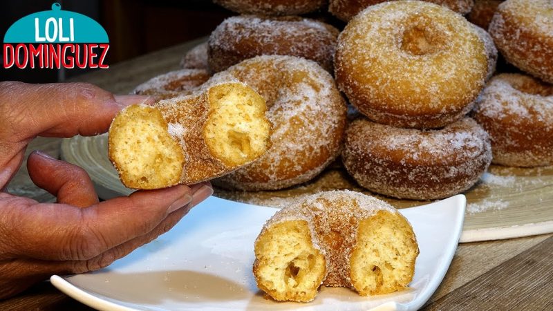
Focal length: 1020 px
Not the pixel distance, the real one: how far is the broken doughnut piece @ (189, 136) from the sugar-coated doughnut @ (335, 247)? Roughly 3.7 inches.
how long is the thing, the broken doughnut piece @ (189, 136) Roughly 3.2 inches.
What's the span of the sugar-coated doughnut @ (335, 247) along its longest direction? Roughly 3.2 inches.
